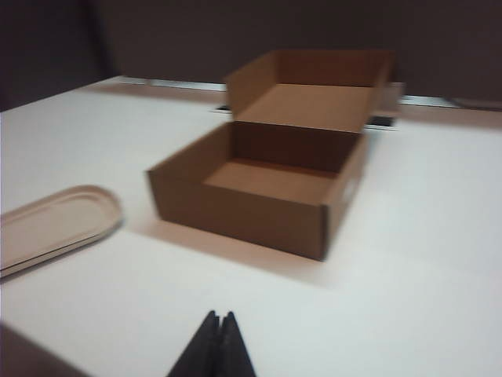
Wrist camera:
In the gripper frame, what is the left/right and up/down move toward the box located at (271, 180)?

Shift 2 centimeters to the right and 16 centimeters down.

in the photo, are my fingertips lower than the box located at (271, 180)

Yes.

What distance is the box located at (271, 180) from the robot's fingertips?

I'd put it at 39 centimeters.

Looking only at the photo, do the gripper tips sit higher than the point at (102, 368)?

Yes.

